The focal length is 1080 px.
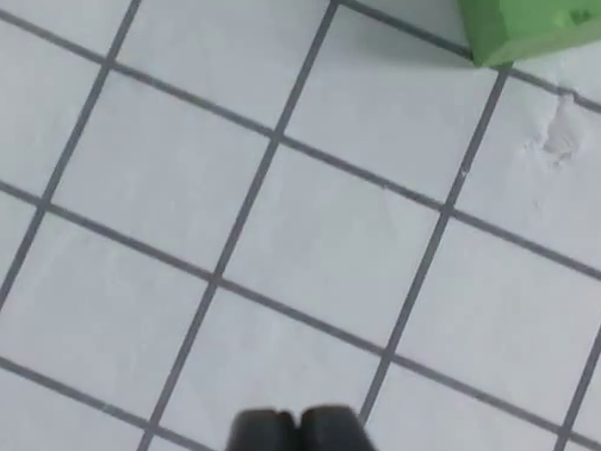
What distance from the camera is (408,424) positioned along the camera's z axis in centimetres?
28.1

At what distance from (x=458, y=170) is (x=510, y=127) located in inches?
0.72

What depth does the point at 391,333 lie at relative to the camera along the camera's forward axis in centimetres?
28.2

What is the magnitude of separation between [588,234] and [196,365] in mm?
108

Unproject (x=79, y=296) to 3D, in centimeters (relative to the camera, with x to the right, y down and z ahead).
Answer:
(-5.7, 1.8, 27.8)

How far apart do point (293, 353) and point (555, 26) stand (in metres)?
0.103

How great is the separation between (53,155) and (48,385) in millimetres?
60

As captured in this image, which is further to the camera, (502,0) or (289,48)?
(289,48)

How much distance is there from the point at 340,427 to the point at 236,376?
6.72 inches

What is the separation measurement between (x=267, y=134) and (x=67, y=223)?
2.27 inches

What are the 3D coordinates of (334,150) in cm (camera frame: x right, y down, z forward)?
(0.9, -2.0, 28.6)

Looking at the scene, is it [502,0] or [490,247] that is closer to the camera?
[502,0]

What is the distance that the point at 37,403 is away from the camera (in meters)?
0.275

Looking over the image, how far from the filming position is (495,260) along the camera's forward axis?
0.285 meters

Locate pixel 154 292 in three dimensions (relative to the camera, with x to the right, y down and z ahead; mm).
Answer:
(-38, 18, 279)

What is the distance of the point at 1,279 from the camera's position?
277 millimetres

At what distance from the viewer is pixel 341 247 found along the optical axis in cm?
28.3

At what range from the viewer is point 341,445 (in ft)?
0.345

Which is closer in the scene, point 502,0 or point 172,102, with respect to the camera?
point 502,0

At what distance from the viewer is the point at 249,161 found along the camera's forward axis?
28.4 centimetres

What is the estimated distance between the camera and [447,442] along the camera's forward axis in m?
0.281
